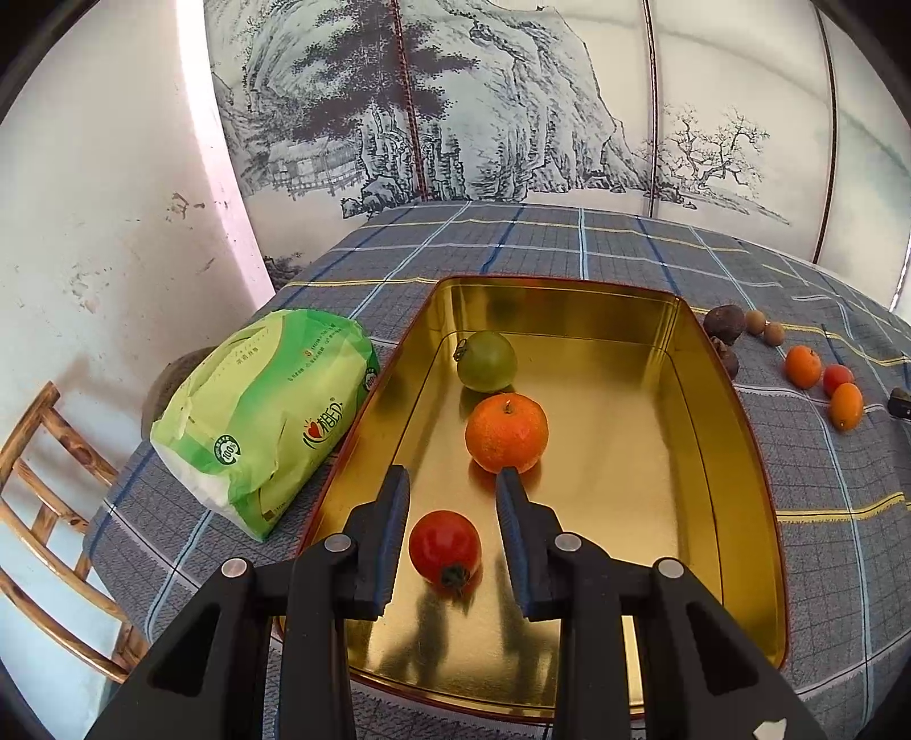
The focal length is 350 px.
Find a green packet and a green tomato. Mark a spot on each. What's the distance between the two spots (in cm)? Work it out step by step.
Green packet: at (257, 416), depth ≈ 15.6 cm
Green tomato: at (487, 362), depth ≈ 20.1 cm
Offset across the image ≈ 12.2 cm
Depth offset = 20.1 - 15.6 = 4.5 cm
Distance = sqrt(offset across the image^2 + depth offset^2) = sqrt(12.2^2 + 4.5^2) = 13.0 cm
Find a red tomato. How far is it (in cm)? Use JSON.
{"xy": [444, 547], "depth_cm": 12.1}
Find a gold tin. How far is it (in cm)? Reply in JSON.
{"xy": [735, 456], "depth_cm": 12.5}
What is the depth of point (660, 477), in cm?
16.1
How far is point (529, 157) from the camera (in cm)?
58.4
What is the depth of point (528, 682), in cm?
10.0
